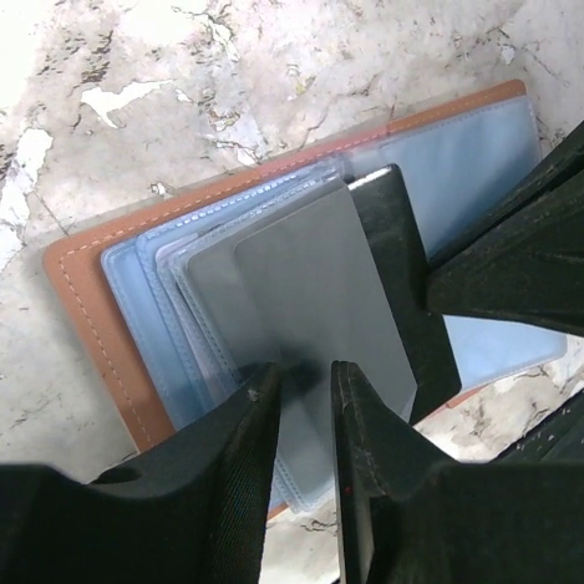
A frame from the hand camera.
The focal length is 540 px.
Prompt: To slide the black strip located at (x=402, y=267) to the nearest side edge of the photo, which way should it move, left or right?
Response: right

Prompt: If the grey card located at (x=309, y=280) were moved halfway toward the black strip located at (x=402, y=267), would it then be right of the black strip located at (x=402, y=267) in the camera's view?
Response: no

